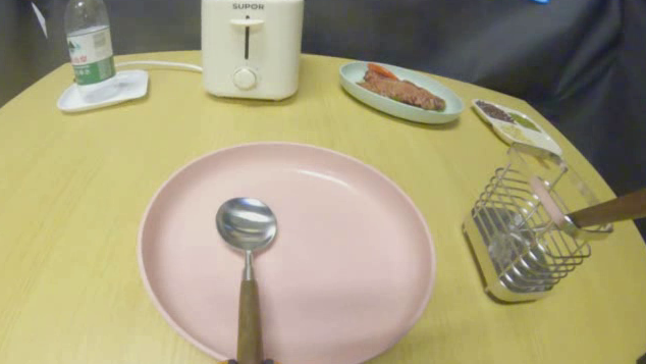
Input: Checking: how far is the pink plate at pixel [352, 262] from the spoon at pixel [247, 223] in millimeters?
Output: 82
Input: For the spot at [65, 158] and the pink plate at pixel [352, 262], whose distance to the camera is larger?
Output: spot at [65, 158]
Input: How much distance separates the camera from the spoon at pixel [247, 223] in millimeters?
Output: 235
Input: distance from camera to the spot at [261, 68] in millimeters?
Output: 384
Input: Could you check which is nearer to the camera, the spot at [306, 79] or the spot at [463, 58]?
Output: spot at [306, 79]
